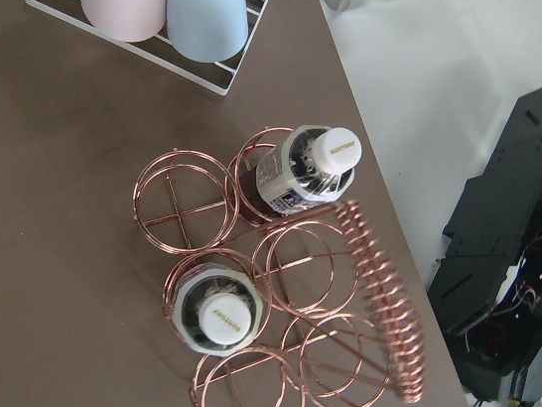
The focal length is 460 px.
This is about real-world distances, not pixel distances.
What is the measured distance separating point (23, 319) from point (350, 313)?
34.3cm

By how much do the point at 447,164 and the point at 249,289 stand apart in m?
0.500

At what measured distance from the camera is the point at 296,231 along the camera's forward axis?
52.6 centimetres

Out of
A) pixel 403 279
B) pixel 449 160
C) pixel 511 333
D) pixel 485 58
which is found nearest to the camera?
pixel 403 279

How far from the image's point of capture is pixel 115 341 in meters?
0.462

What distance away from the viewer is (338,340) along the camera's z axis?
1.701 feet

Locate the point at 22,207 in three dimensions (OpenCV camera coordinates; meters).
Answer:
(-0.246, 0.004, 0.457)

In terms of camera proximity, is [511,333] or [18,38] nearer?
[18,38]

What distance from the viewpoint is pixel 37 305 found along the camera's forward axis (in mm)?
448

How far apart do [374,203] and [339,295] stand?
117 mm

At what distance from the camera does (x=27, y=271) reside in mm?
450

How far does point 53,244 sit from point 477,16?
2.385 ft

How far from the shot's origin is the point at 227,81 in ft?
1.723

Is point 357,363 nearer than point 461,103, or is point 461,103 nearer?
point 357,363

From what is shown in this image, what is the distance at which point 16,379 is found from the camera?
1.427 feet

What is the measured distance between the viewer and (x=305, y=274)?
523mm

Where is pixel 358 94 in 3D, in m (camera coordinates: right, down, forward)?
(0.130, -0.161, 0.688)

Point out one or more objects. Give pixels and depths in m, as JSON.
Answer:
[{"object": "cup rack", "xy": [201, 78], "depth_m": 0.512}, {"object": "copper basket", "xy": [352, 368], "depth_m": 0.523}]
